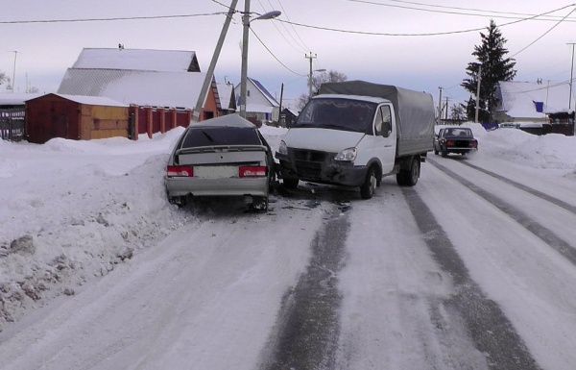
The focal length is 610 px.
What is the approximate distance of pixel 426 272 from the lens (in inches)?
281

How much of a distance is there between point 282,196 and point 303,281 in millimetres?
6309

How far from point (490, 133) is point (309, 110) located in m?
37.2

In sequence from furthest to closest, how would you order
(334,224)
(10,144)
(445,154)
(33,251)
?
(445,154) > (10,144) > (334,224) > (33,251)

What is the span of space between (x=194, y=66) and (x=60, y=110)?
35.4 m

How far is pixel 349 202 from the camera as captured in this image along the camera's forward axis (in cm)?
1254

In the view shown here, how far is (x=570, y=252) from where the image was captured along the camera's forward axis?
834 cm

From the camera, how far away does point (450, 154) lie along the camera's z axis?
34219 mm

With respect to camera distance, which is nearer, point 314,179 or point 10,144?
point 314,179

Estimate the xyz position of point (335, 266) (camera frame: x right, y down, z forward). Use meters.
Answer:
(0.57, 0.98, 7.35)

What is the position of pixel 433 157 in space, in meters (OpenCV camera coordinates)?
(7.75, -1.48, 32.53)

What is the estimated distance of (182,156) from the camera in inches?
398

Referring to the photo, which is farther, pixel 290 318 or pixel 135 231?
pixel 135 231

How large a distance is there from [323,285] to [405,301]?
0.94 metres

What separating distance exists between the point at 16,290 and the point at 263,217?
17.2 feet

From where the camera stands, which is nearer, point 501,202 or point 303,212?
point 303,212

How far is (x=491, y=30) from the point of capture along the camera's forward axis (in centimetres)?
7806

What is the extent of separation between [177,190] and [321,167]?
334cm

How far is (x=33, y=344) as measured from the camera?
15.7ft

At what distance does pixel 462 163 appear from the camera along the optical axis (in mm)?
26984

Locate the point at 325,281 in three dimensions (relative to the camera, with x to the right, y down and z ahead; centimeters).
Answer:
(42, 106, 672)

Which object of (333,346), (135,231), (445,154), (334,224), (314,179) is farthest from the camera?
(445,154)

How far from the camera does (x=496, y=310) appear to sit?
5.80 meters
